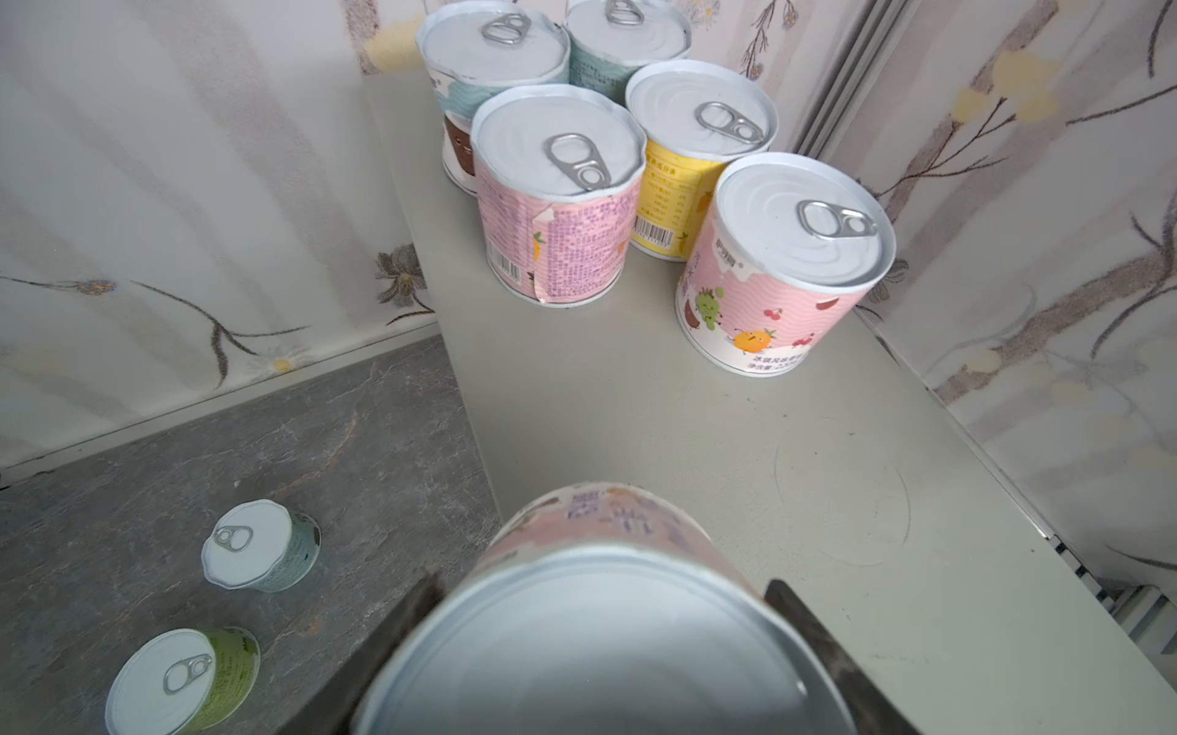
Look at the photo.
The real width of the pink-label can @ <794, 251> is roughly 6.7 cm.
The distance from the camera to the pink floor can @ <558, 141> is 17.3 cm.
